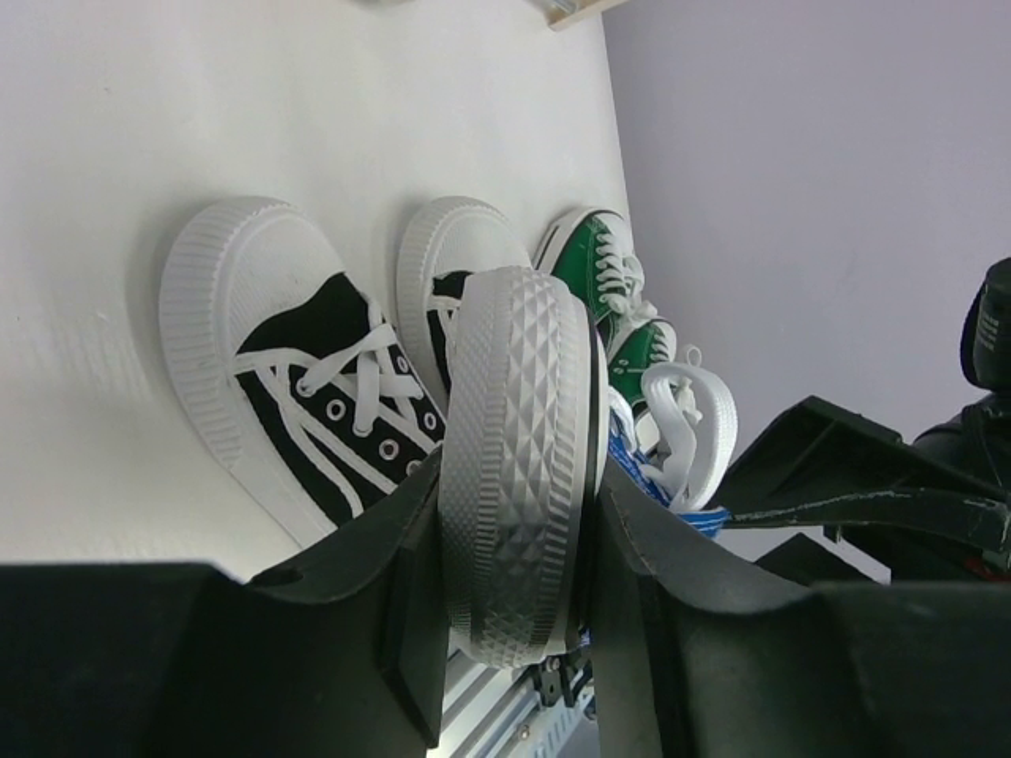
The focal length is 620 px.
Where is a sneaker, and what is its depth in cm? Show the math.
Pixel: (296, 386)
Opposite edges: (191, 423), (373, 302)
Apparent size = √((373 - 191)² + (423 - 302)²) = 219 px
Real size ≈ 9.4 cm
Distance = focal length · real size / apparent size = 620 · 9.4 / 219 = 26.6 cm
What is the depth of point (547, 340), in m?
0.118
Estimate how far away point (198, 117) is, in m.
0.278
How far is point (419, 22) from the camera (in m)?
0.412
